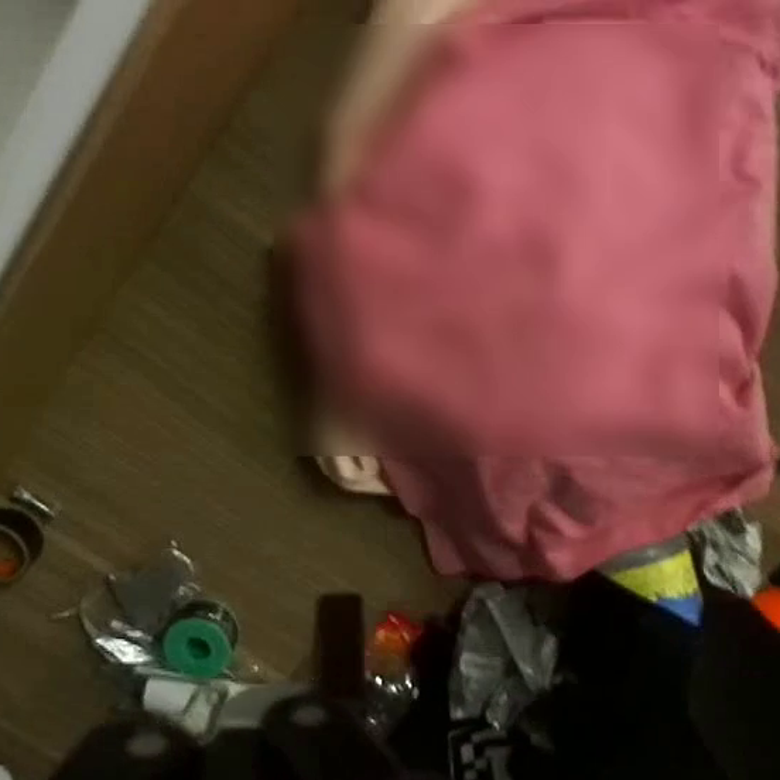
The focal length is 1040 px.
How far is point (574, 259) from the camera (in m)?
0.585
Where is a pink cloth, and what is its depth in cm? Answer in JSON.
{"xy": [553, 253], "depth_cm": 58.5}
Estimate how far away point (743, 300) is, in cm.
58.2
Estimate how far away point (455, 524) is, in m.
0.673
